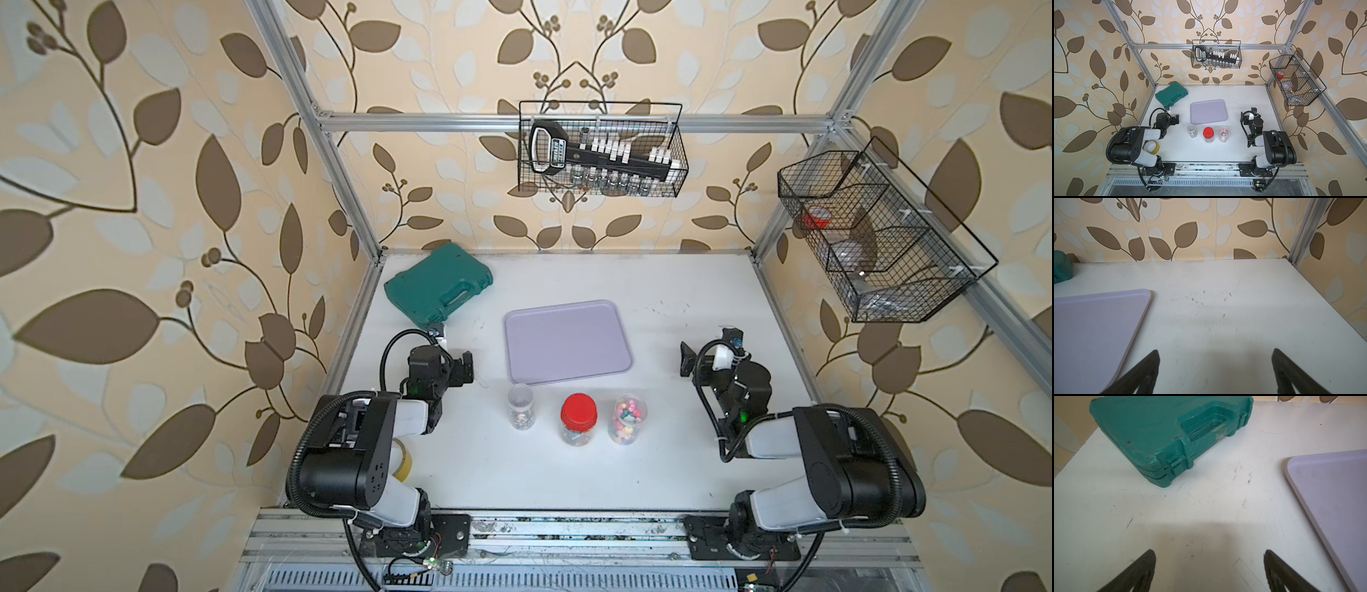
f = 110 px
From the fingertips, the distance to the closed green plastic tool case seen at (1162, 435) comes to 0.145 m.
